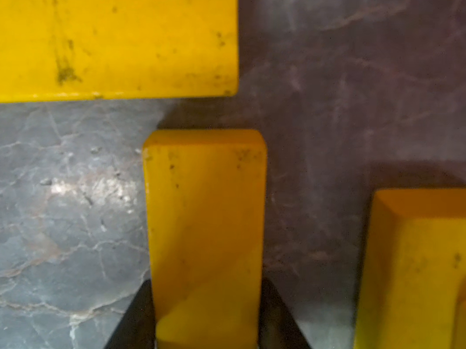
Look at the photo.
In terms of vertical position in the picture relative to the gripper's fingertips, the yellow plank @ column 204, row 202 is further up.
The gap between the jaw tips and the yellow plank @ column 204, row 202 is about 4.0cm.
